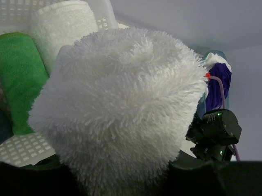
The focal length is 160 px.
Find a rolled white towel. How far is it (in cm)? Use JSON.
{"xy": [63, 30], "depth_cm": 26.1}
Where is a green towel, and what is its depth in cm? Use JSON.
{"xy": [18, 77], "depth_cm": 23.4}
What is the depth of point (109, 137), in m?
0.07
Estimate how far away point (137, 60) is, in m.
0.08
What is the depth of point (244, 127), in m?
0.84
